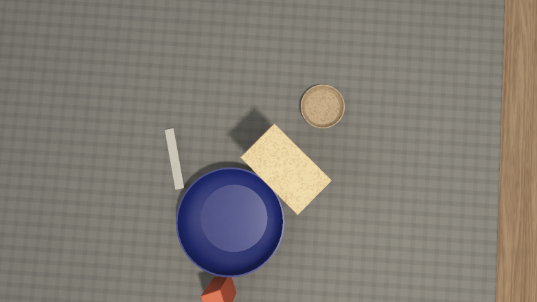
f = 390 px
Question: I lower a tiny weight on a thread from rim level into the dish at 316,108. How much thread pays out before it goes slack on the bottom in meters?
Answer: Roughly 0.009 m.

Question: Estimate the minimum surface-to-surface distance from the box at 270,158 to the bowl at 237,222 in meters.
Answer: Roughly 0.008 m.

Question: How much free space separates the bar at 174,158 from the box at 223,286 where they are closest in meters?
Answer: Roughly 0.144 m.

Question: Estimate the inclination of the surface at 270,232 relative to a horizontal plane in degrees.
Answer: Roughly 34 deg.

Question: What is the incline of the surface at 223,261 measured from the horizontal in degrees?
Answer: Roughly 41 deg.

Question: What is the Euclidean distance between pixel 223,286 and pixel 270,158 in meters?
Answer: Roughly 0.215 m.

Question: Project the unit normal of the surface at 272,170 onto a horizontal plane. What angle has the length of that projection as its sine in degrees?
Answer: Roughly 0 deg.

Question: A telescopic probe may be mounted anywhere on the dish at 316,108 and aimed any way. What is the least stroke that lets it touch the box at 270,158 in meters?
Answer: Roughly 0.043 m.

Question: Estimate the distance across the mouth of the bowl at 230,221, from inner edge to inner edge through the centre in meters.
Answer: Roughly 0.151 m.

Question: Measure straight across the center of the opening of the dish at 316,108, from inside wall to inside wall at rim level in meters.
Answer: Roughly 0.065 m.

